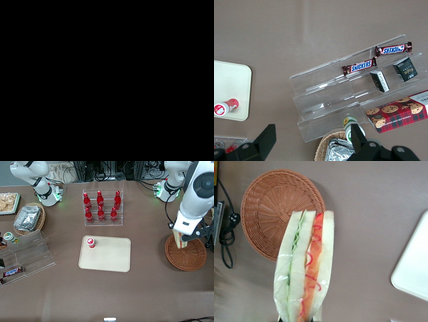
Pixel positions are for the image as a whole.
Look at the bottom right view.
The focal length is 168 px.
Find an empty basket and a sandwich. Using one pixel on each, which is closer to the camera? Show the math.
Empty basket: pixel (270, 211), depth ≈ 57.1 cm
Sandwich: pixel (304, 270), depth ≈ 14.4 cm
Depths: 14.4 < 57.1
Closer to the camera: sandwich
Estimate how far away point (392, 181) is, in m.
0.480
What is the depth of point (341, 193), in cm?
51.9
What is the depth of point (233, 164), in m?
0.583
